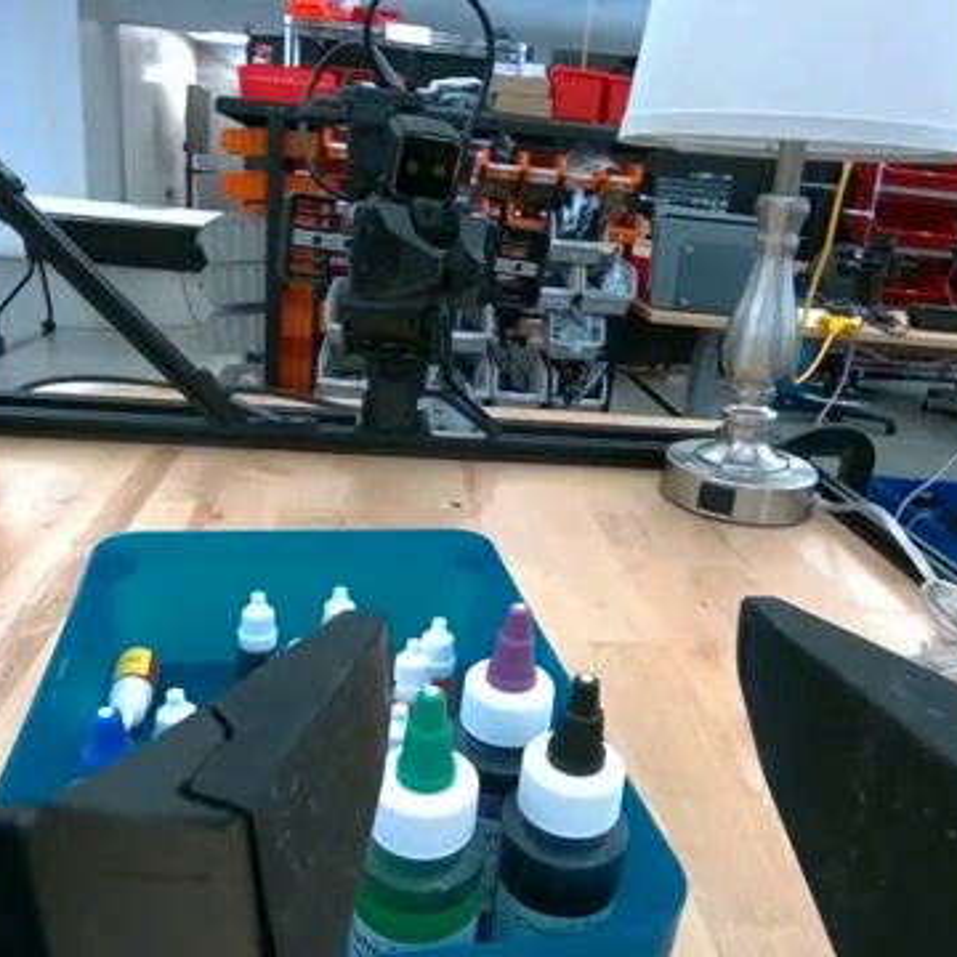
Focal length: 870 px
Operator: You're trying to reach the small bottle located at [136, 665]. Move left or right?
Robot: Left, that's it.
Operator: Distance and direction, both horizontal and vertical, from the gripper's aim to the white cap located at [572, 806] in centimeters?
Robot: The offset is 1.2 cm right and 9.5 cm down.
Operator: fingertips to the small bottle located at [136, 665], forward component along the gripper's axis only in centimeters?
Robot: Something like 21.8 cm.
Operator: wrist cam says up or down from the gripper axis for the small bottle located at [136, 665]?
Robot: Needs to go down.
Operator: How far past the fingertips, in the pointing direction, is the white cap located at [572, 806] in centimeters?
Robot: Approx. 7.6 cm.
